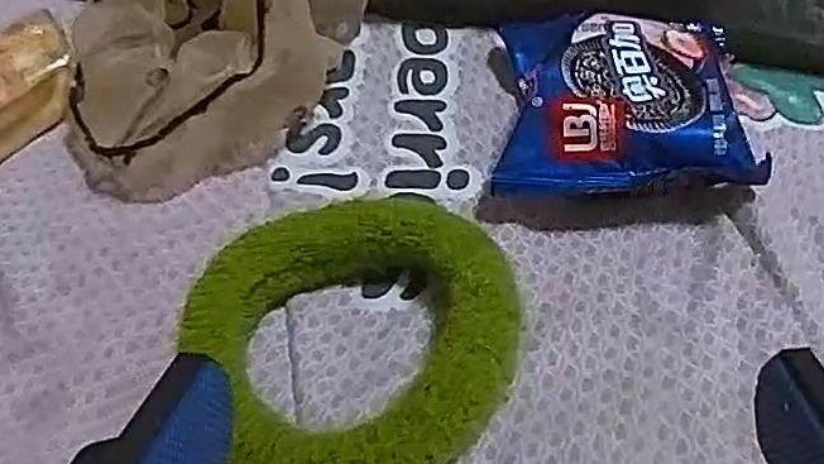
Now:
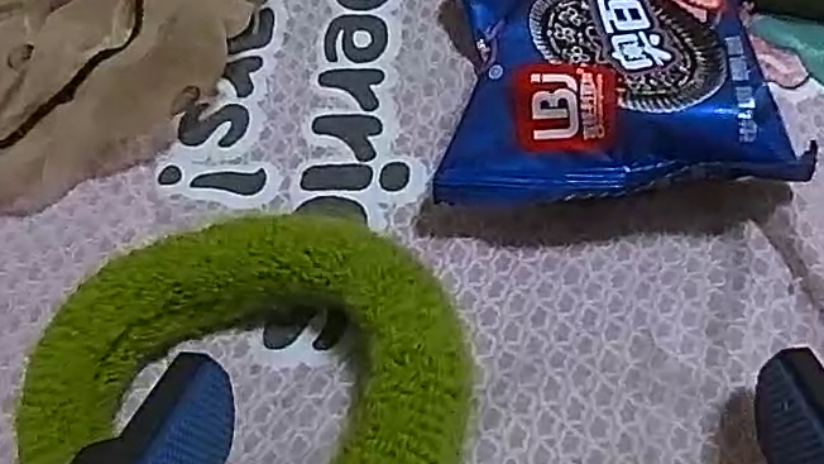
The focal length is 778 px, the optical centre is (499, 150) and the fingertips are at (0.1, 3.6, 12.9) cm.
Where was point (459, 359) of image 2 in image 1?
[515, 295]
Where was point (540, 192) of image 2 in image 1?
[568, 189]
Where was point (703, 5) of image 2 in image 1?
[691, 56]
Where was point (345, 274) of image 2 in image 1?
[431, 238]
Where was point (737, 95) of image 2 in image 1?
[713, 121]
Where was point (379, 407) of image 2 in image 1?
[460, 324]
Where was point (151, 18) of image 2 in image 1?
[269, 52]
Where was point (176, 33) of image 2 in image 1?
[288, 66]
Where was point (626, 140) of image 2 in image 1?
[631, 153]
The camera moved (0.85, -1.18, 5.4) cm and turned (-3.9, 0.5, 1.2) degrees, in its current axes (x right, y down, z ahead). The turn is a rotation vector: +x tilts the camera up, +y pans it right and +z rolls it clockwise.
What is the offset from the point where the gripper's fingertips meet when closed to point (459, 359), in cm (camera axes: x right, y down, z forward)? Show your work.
In image 1: (515, 295)
Lens distortion: small
Corrected for the turn = (515, 295) rotated by (3.9, -0.5, -1.2) degrees = (511, 241)
Shift in y = 241 - 359 = -118 px
Pixels from centre = 241 - 150 = 91 px
Depth = (focal length * move down - pixels from centre * move ahead) / shift = (778 * (-1.18) - 91 * 5.4) / (-118) = (-918.04 - 491.4) / (-118) = -1409.44 / (-118) = 11.9 cm
Right of the camera = (x - centre x) * depth / focal length = (459 - 499) * 11.9 / 778 = -0.6 cm
Down from the camera = (y - centre y) * depth / focal length = (359 - 150) * 11.9 / 778 = 3.2 cm
Offset = (right, down, depth) - fingertips = (-0.6, 3.2, 11.9) - (0.1, 3.6, 12.9) = (-0.7, -0.4, -1.0) cm
Between the fingers? yes
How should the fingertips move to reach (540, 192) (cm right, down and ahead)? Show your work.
In image 1: (568, 189)
Lens distortion: small
Corrected for the turn = (568, 189) rotated by (3.9, -0.5, -1.2) degrees = (561, 135)
Shift in y = 135 - 192 = -57 px
Pixels from centre = 135 - 150 = -15 px
Depth = (focal length * move down - pixels from centre * move ahead) / shift = (778 * (-1.18) - (-15) * 5.4) / (-57) = (-918.04 - (-81)) / (-57) = -837.04 / (-57) = 14.7 cm
Right of the camera = (x - centre x) * depth / focal length = (540 - 499) * 14.7 / 778 = 0.8 cm
Down from the camera = (y - centre y) * depth / focal length = (192 - 150) * 14.7 / 778 = 0.8 cm
Offset = (right, down, depth) - fingertips = (0.8, 0.8, 14.7) - (0.1, 3.6, 12.9) = (0.7, -2.8, 1.8) cm
Between the fingers? no
